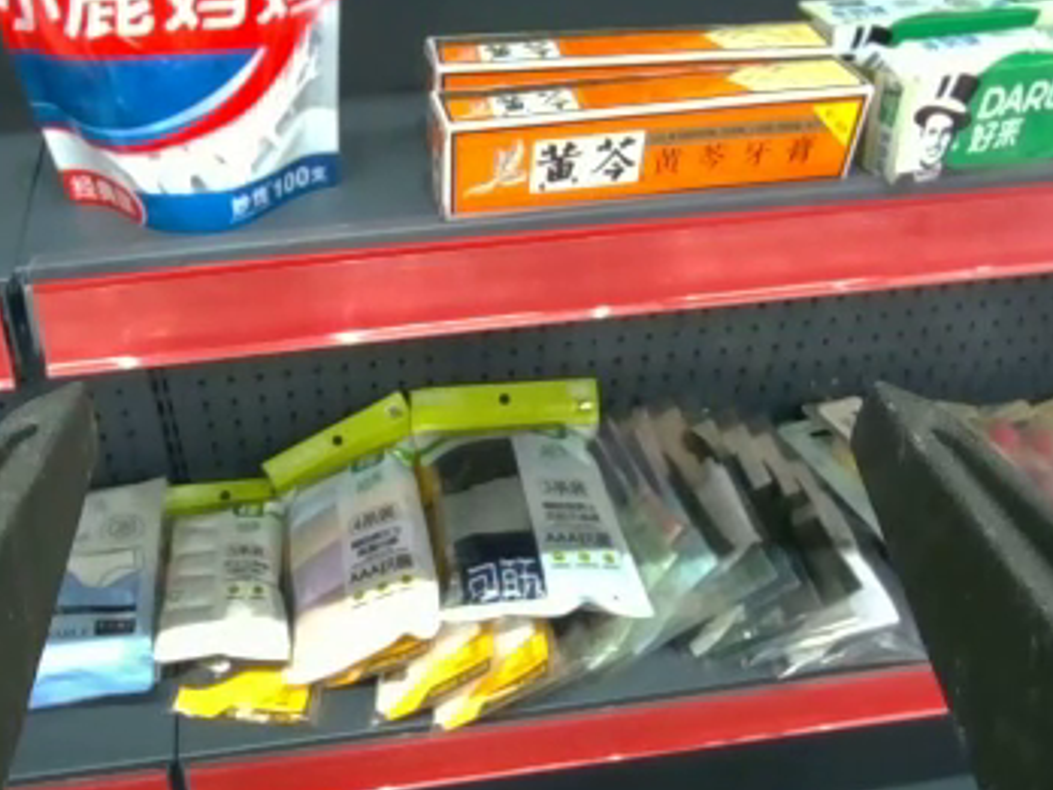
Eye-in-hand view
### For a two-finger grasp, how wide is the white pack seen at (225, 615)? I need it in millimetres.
~85 mm

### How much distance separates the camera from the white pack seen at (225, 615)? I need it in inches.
~29.2 in

